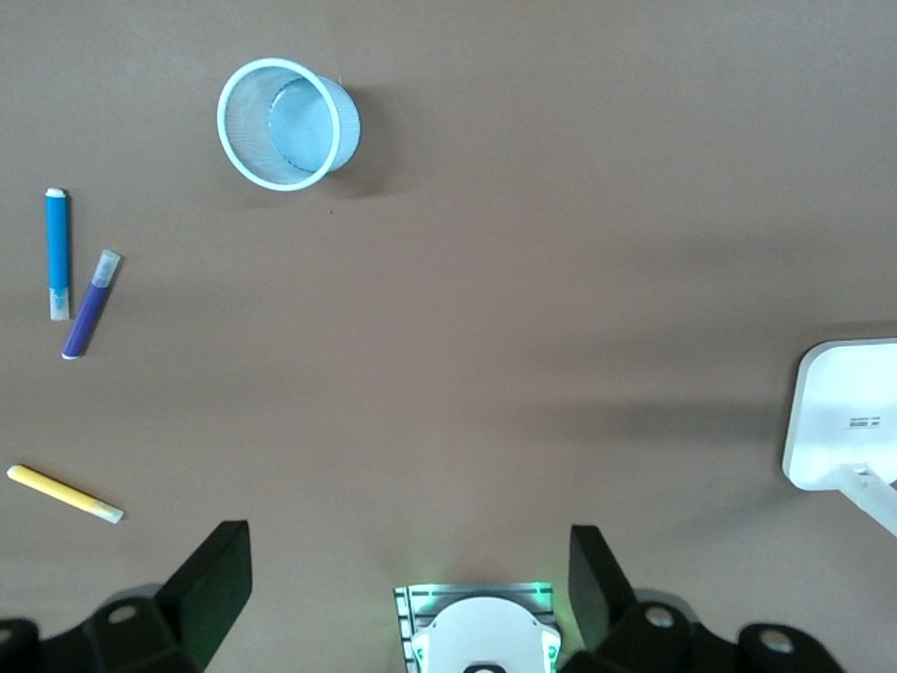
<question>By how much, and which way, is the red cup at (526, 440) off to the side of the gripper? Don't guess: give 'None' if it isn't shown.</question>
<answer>None</answer>
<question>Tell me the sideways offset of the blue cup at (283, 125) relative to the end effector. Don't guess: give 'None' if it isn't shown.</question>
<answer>left by 135mm</answer>
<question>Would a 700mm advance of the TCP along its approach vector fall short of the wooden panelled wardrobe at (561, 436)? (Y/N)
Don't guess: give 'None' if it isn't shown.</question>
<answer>None</answer>
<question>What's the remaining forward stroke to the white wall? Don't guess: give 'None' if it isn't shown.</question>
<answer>None</answer>
